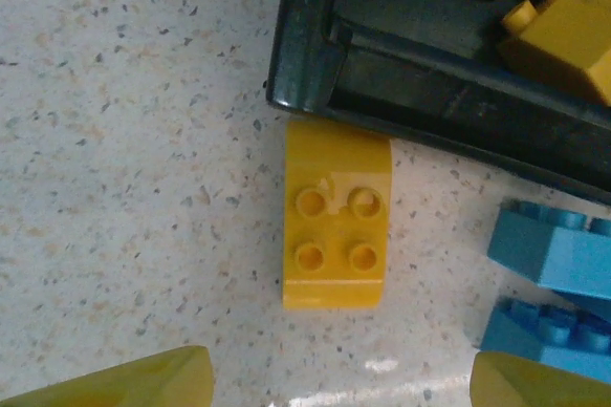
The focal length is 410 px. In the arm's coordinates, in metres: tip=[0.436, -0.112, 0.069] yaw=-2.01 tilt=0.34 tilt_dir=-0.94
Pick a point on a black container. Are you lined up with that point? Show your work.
Black container: at (388, 51)
Where the gripper would land: (321, 309)
Gap right in the picture ≈ 0.012 m
Gap up in the picture ≈ 0.072 m
Picture right, in the arm's axes = (cos(yaw), sin(yaw)) = (cos(-2.01), sin(-2.01)) = (-0.425, -0.905)
Picture up, in the arm's axes = (-sin(yaw), cos(yaw)) = (0.905, -0.425)
Move = gap right × picture right + gap up × picture up = 0.012 × (-0.425, -0.905) + 0.072 × (0.905, -0.425) = (0.060, -0.041) m
Target = tip + move = (0.436, -0.112) + (0.060, -0.041) = (0.496, -0.153) m
Distance to move = √(0.060² + (-0.041)²) = 0.073 m
Lined up (within 0.02 m)? 0.073 ≥ 0.02, so no
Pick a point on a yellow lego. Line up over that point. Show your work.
Yellow lego: at (339, 164)
Where the gripper would land: (321, 309)
Gap right in the picture ≈ 0.005 m
Gap up in the picture ≈ 0.046 m
Picture right, in the arm's axes = (cos(yaw), sin(yaw)) = (cos(-2.01), sin(-2.01)) = (-0.425, -0.905)
Picture up, in the arm's axes = (-sin(yaw), cos(yaw)) = (0.905, -0.425)
Move = gap right × picture right + gap up × picture up = 0.005 × (-0.425, -0.905) + 0.046 × (0.905, -0.425) = (0.040, -0.024) m
Target = tip + move = (0.436, -0.112) + (0.040, -0.024) = (0.476, -0.136) m
Distance to move = √(0.040² + (-0.024)²) = 0.047 m
Lined up already (within 0.02 m)? 0.047 ≥ 0.02, so no
